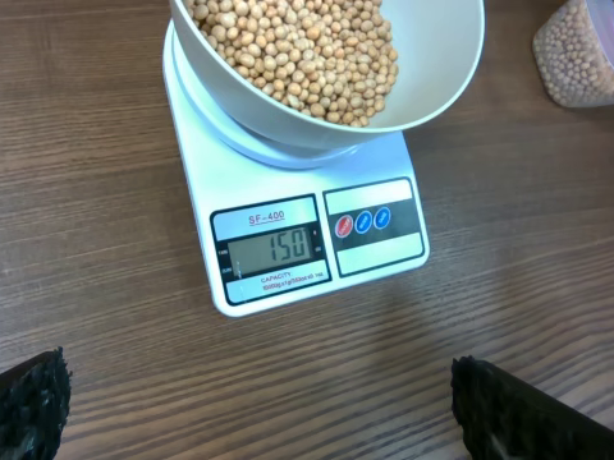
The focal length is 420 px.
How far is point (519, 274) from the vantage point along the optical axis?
339 mm

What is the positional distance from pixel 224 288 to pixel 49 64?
0.565ft

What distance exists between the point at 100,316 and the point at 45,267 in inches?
1.58

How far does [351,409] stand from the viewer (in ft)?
0.87

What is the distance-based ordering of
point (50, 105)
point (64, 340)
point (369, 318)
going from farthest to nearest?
1. point (369, 318)
2. point (50, 105)
3. point (64, 340)

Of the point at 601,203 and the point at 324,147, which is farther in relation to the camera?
the point at 601,203

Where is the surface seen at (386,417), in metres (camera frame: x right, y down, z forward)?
(0.051, 0.122, 0.274)

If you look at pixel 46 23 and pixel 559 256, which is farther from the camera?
pixel 559 256

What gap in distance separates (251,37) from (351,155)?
0.311ft

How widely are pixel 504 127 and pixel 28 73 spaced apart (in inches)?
14.06

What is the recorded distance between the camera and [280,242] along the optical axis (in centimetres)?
25.0

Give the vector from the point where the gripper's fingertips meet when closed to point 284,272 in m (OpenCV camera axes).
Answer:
(-0.005, -0.008, 0.154)

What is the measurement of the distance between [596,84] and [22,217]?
428 mm

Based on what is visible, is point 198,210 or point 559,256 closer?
point 198,210

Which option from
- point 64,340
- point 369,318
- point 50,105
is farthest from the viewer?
point 369,318

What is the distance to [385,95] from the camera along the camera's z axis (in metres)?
0.26

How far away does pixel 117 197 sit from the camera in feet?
0.78

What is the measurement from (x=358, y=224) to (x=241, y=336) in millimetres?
102

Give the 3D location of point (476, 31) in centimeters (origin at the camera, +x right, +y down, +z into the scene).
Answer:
(8.7, -10.3, 22.2)

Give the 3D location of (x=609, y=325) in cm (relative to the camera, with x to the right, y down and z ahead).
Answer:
(24.9, 7.9, 36.3)

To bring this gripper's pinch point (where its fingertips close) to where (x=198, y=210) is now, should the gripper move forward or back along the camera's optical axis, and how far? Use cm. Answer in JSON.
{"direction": "forward", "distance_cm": 13.8}

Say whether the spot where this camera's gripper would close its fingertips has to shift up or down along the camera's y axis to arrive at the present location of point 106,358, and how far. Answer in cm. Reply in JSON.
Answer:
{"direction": "down", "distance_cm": 3.7}

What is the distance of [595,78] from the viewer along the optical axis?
0.35 meters

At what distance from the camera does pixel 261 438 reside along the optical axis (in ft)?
0.79

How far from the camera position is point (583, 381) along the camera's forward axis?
0.34m

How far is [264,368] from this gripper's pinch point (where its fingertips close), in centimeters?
16.4

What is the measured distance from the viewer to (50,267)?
0.711 ft
